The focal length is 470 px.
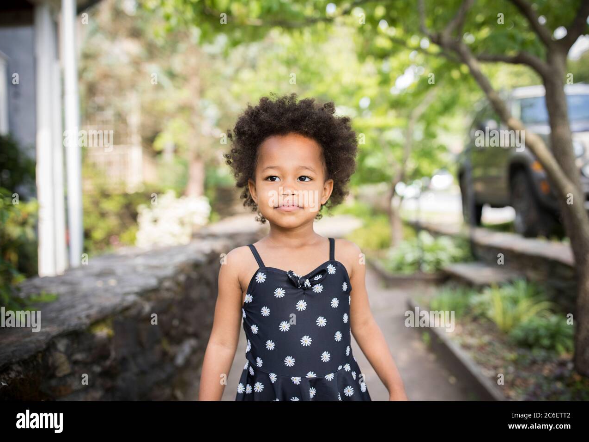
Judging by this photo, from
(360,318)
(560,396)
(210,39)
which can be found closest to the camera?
(360,318)

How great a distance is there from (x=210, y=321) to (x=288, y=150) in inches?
139

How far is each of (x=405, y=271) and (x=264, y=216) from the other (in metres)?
6.59

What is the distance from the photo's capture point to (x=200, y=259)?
461 cm

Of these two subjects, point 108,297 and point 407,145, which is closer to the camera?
point 108,297

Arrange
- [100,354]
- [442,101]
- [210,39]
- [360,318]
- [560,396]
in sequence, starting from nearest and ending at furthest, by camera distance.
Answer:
[360,318], [100,354], [560,396], [210,39], [442,101]

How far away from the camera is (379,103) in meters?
8.83

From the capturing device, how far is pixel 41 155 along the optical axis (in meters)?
5.44

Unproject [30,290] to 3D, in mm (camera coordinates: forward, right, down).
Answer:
(2869, -1628, 428)

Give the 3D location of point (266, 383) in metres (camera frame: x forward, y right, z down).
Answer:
(1.61, -0.10, 0.56)

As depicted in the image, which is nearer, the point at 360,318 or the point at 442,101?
the point at 360,318

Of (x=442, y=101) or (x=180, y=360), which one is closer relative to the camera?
(x=180, y=360)

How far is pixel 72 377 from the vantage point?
2.18 m

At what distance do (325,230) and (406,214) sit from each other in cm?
263

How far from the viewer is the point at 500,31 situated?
3.78 metres

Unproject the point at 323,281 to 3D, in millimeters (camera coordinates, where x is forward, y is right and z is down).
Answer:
(1657, 103, 216)

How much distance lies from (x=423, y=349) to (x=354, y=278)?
3.52 m

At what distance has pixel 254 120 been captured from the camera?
178cm

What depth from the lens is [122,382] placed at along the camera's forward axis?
2644 mm

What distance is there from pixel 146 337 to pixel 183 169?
15.2 meters

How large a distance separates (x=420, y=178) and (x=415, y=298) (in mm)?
3576

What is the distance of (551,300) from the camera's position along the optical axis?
490 centimetres

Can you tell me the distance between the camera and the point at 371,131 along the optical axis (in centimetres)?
919
